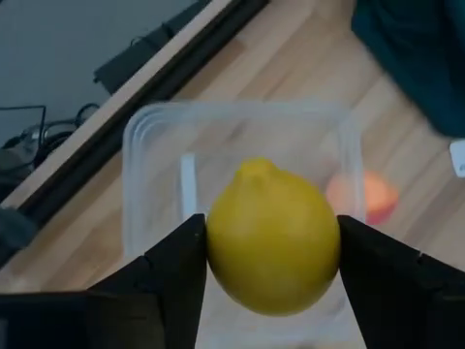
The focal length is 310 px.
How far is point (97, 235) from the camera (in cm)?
27.6
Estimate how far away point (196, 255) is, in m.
0.08
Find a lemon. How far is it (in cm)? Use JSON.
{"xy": [272, 223], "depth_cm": 8.3}
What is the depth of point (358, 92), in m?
0.31
